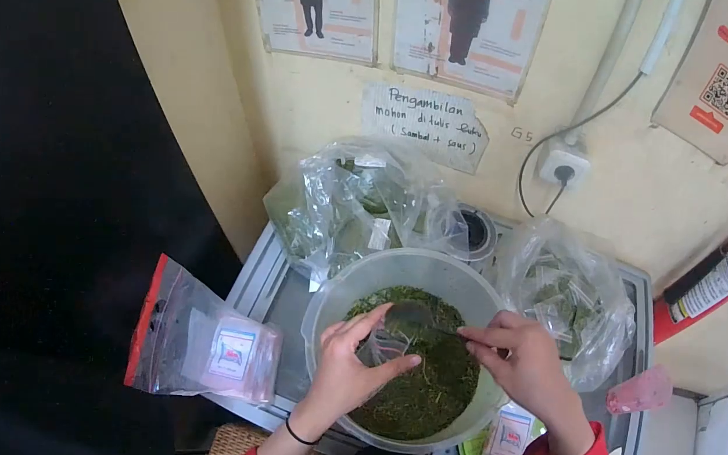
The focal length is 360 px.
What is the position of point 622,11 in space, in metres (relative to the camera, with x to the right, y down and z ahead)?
(0.349, -0.293, 0.321)

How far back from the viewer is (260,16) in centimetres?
54.8

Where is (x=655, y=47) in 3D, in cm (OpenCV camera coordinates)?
(41.6, -26.2, 33.3)

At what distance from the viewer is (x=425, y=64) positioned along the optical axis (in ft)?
1.775

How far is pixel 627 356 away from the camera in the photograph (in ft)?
1.891

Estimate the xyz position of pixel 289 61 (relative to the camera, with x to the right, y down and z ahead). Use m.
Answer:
(-0.137, -0.317, 0.622)

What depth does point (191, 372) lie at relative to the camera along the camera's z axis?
1.506 ft

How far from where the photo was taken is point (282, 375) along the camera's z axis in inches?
22.93

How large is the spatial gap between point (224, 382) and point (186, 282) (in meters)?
0.163

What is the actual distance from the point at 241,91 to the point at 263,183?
0.903 ft

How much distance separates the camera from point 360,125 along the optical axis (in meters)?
0.697

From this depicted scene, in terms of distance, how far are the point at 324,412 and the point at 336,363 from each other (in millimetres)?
50

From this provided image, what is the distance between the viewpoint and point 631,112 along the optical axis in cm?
43.9

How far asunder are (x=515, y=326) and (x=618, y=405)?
43.9 cm

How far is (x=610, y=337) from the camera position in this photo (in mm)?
438

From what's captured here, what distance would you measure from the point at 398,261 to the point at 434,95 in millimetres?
292

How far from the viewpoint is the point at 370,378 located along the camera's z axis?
0.318 metres
